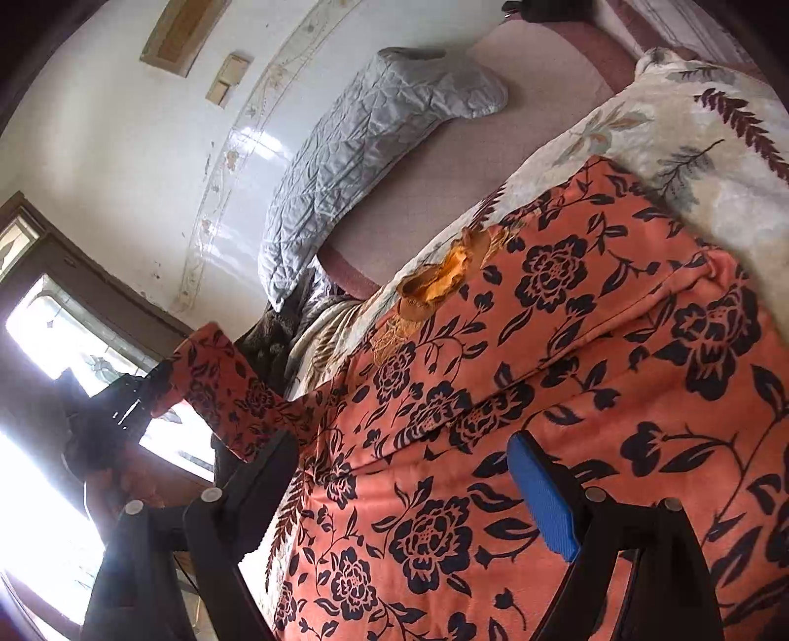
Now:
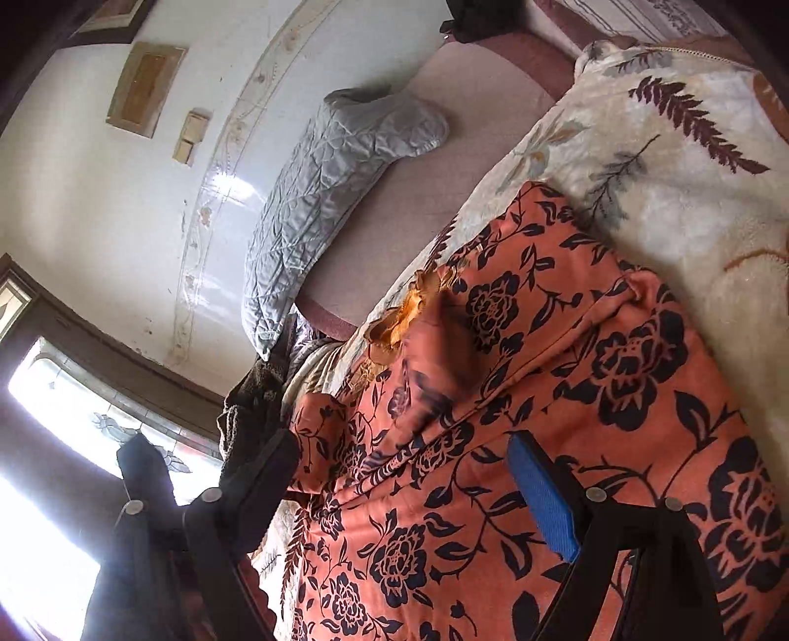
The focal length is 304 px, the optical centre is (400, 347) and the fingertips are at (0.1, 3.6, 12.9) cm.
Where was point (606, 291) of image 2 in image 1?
[685, 262]
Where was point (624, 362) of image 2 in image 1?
[712, 328]
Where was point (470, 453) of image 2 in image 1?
[542, 413]
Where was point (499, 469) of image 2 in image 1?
[577, 432]
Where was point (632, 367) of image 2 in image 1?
[719, 334]
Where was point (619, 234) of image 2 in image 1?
[690, 217]
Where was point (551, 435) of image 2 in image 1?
[633, 399]
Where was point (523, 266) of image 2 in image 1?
[591, 231]
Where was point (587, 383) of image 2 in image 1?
[673, 346]
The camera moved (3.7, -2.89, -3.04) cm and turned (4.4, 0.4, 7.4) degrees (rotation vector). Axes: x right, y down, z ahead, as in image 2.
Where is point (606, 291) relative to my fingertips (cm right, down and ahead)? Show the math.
In image 1: (685, 262)
Lens distortion: too large to triangulate
Depth by eye ≈ 15.0 cm
Right of the camera ≈ 12.4 cm
Down from the camera ≈ -3.4 cm
Offset = (right, down, depth) - fingertips = (12.4, -3.4, 15.0) - (0.1, 3.6, 12.9) = (12.3, -7.0, 2.1) cm
Between the fingers? no
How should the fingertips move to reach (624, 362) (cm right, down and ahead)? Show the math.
In image 1: (712, 328)
Lens distortion: too large to triangulate
Depth by eye ≈ 11.7 cm
Right of the camera ≈ 10.8 cm
Down from the camera ≈ 0.7 cm
Offset = (right, down, depth) - fingertips = (10.8, 0.7, 11.7) - (0.1, 3.6, 12.9) = (10.7, -2.9, -1.2) cm
Between the fingers? no
